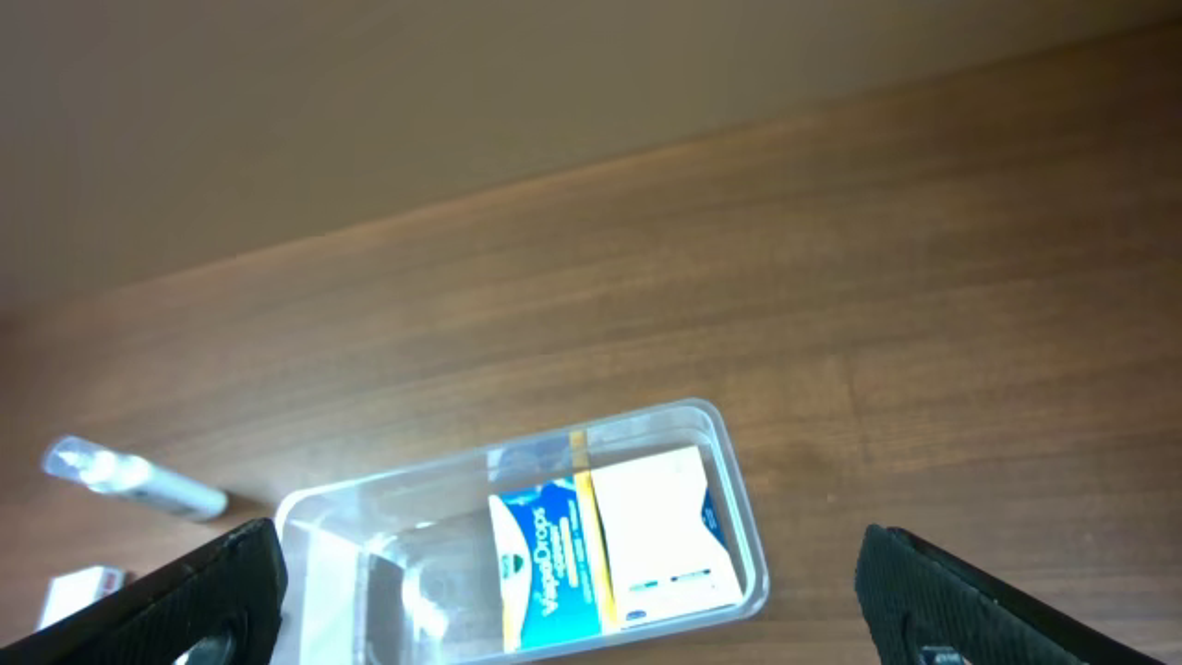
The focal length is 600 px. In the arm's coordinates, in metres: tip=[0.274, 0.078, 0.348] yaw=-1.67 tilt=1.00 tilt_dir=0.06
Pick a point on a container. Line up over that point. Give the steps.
Container: pixel (392, 601)
Spot straight below the gripper: (709, 661)
Offset right in the image ≈ -0.241 m
Offset up in the image ≈ 0.041 m
Image right, in the arm's axes = (cos(yaw), sin(yaw)) = (cos(-1.67), sin(-1.67)) = (-0.099, -0.995)
Image up, in the arm's axes = (-sin(yaw), cos(yaw)) = (0.995, -0.099)
Move = offset right × image right + offset up × image up = -0.241 × (-0.099, -0.995) + 0.041 × (0.995, -0.099) = (0.065, 0.236) m
Target = tip + move = (0.274, 0.078) + (0.065, 0.236) = (0.339, 0.314) m
Distance to move = √(0.065² + 0.236²) = 0.245 m
Lined up already (within 0.02 m)? 0.245 ≥ 0.02, so no
